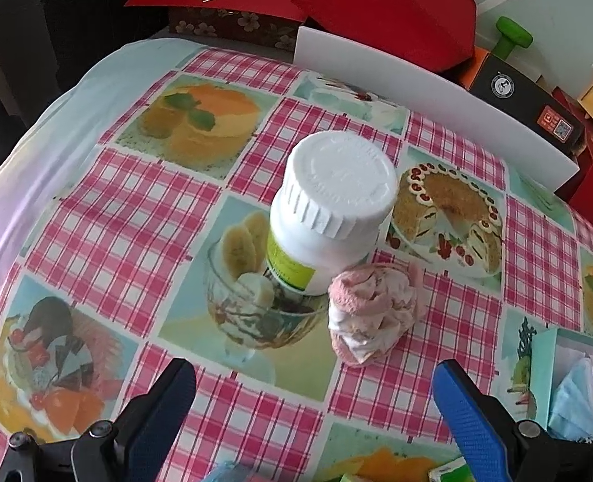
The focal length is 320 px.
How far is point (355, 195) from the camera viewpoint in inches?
5.20

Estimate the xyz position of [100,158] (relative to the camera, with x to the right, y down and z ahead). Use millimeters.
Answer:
(-172, -77, 240)

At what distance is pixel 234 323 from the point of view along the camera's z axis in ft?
0.656

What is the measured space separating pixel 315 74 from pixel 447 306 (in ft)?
0.899

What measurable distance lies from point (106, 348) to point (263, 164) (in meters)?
0.183

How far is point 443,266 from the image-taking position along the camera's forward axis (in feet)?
0.782

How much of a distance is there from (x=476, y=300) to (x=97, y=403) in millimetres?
291

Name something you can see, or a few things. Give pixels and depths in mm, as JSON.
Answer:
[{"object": "white bottle", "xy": [330, 209], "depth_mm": 128}]

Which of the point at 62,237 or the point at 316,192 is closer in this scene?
the point at 316,192

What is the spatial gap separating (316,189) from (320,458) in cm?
15.8

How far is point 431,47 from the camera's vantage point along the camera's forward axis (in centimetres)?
29.7

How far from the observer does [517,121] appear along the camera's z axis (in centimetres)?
31.0

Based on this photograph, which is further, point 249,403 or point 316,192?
point 249,403

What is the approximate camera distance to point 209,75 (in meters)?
0.304

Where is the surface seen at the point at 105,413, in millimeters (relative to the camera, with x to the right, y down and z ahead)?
(-125, 105, 158)

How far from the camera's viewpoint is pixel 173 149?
0.829 feet

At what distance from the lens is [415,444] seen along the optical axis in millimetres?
172

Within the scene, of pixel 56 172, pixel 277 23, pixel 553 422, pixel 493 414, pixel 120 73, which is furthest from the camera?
pixel 277 23
